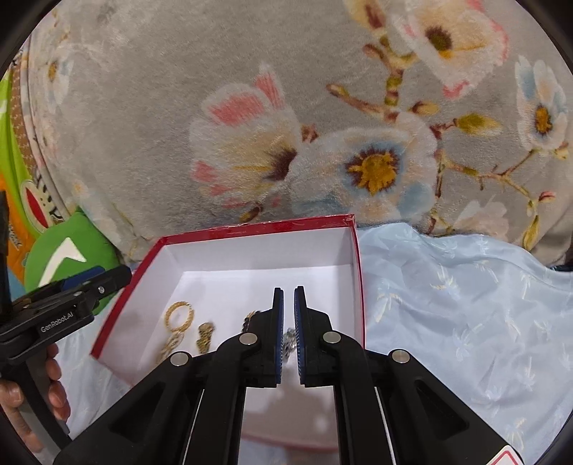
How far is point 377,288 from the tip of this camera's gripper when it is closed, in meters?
0.18

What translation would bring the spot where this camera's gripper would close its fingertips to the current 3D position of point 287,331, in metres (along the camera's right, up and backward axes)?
(-0.002, -0.075, -0.129)

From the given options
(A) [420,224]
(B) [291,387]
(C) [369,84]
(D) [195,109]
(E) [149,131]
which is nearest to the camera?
(C) [369,84]

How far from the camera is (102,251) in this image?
418 mm

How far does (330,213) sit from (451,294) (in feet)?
0.68

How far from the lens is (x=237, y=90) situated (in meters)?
0.21

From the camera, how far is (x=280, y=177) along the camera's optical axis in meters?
0.29

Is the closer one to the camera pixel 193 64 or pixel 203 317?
pixel 193 64

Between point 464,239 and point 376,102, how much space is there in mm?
265

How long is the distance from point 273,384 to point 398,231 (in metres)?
0.29

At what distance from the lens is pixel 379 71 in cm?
16.8

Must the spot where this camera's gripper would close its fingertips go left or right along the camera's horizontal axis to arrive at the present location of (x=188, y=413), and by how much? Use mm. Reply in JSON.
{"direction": "left", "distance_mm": 33}

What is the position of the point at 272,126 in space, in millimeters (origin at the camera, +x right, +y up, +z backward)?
(-18, 135, -240)

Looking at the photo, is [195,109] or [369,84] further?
[195,109]

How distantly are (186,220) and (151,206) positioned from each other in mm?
77

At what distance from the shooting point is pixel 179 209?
36.4 cm

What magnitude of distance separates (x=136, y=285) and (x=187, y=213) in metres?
0.16

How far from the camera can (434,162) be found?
23.2 cm

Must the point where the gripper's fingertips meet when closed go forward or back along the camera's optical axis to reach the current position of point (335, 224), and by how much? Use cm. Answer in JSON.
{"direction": "forward", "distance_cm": 14.7}

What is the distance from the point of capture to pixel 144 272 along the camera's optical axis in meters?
0.31

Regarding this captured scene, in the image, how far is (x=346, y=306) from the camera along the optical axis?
0.884 feet

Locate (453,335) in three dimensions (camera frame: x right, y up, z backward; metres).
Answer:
(0.199, -0.115, -0.193)

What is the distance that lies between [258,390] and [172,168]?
330 mm

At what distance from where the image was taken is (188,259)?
1.227 feet

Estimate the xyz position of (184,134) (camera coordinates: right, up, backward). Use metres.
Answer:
(-0.141, 0.145, -0.255)

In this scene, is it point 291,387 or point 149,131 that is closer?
point 291,387

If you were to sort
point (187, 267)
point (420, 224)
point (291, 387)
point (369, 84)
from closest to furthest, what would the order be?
point (369, 84) → point (291, 387) → point (420, 224) → point (187, 267)
